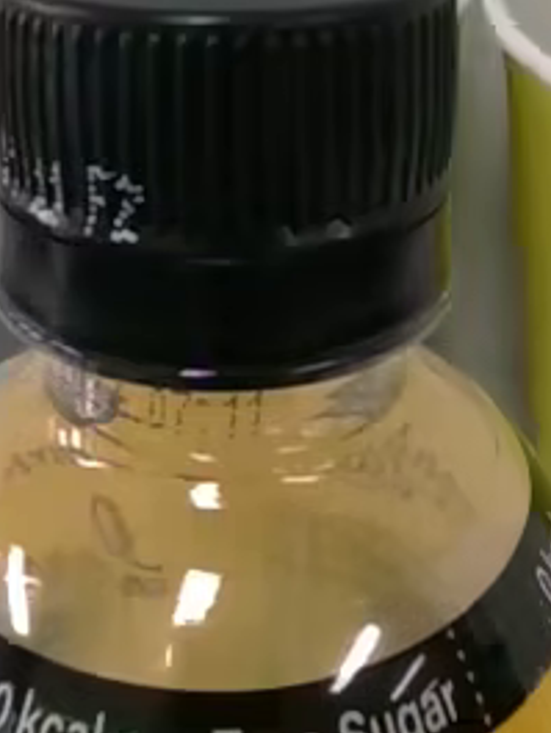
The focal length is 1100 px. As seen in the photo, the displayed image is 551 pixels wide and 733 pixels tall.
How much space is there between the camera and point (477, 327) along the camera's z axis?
492 millimetres

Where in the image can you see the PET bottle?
(225, 579)

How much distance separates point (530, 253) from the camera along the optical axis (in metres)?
0.30

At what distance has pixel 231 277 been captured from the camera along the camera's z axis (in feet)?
0.25

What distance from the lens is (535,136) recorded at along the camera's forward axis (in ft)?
0.88
